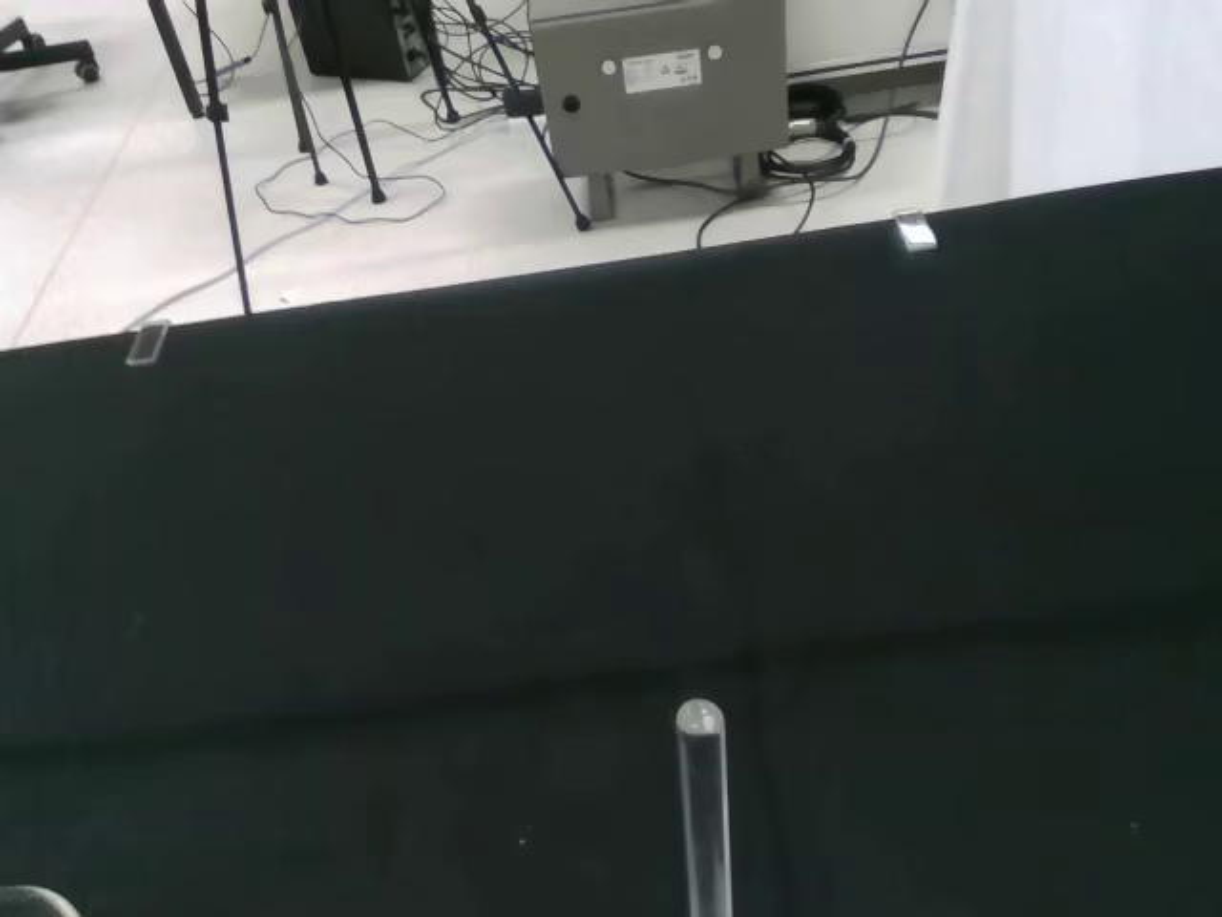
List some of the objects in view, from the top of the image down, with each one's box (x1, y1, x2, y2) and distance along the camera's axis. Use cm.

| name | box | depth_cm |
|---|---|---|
| gray metal box | [529, 0, 789, 176] | 210.4 |
| white curtain | [939, 0, 1222, 208] | 126.8 |
| black cable | [697, 0, 936, 248] | 230.9 |
| black tripod | [149, 0, 252, 315] | 182.1 |
| black tripod | [262, 0, 327, 185] | 265.9 |
| black office chair | [0, 19, 101, 84] | 314.7 |
| clear plastic rod | [676, 699, 733, 917] | 18.8 |

